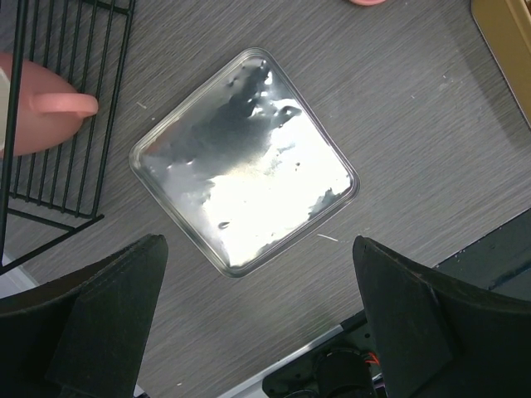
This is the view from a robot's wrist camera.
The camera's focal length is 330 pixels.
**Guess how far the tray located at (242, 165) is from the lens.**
About 13.6 inches

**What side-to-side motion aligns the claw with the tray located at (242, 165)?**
Left by 0.8 inches

